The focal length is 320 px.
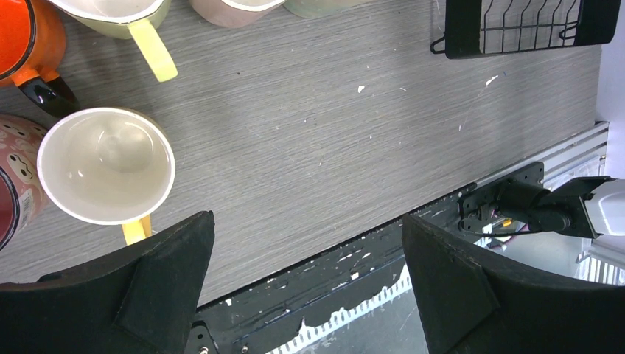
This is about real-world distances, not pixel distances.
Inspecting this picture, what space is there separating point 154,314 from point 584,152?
2.625ft

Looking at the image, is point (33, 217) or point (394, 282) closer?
point (33, 217)

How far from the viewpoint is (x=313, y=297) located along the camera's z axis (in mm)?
437

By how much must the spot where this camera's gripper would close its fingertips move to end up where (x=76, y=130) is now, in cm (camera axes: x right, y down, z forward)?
(-15.8, -5.1, 6.4)

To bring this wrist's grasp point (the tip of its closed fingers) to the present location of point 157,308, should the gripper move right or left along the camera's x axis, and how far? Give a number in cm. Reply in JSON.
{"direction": "left", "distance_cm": 4.4}

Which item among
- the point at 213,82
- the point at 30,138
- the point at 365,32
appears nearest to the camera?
the point at 30,138

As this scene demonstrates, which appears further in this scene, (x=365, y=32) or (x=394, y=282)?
(x=394, y=282)

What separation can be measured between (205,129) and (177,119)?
28mm

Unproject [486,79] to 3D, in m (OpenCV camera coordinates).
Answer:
(0.262, -0.150, 0.475)

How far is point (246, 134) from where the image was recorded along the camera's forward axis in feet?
1.141

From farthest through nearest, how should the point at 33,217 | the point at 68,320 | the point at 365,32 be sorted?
1. the point at 365,32
2. the point at 33,217
3. the point at 68,320

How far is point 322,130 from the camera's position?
1.262 feet

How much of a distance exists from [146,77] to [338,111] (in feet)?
0.685

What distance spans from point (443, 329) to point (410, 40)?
0.386 m

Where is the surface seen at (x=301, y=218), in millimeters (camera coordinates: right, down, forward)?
(-14, 50, 401)

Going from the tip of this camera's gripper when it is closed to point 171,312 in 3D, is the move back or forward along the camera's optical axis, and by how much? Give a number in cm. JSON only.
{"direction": "back", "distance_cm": 4.6}

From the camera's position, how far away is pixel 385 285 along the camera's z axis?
0.487 metres

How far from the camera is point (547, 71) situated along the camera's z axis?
52.8 centimetres

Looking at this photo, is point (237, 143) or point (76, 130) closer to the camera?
point (76, 130)

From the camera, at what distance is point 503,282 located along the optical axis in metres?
0.070

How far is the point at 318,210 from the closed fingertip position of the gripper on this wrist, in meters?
0.260

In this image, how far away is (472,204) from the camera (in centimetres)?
51.6

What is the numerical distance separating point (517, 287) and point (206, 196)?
0.322 meters

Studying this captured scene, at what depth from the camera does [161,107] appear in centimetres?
30.8

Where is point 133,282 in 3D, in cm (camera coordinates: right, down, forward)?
(-4.6, 2.7, 8.2)

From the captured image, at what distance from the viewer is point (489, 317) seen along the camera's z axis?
76mm

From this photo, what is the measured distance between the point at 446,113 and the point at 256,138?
0.281 meters
